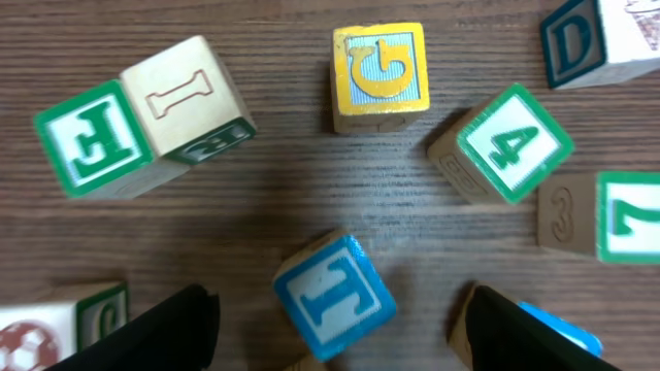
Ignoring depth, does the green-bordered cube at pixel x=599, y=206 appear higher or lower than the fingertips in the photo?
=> higher
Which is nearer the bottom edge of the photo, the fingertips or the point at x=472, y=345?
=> the point at x=472, y=345
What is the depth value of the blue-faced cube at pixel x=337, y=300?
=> 10.3 centimetres
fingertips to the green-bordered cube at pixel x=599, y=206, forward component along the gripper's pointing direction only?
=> 2.3 centimetres
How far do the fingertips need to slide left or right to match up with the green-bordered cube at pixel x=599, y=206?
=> 8.8 centimetres to the right
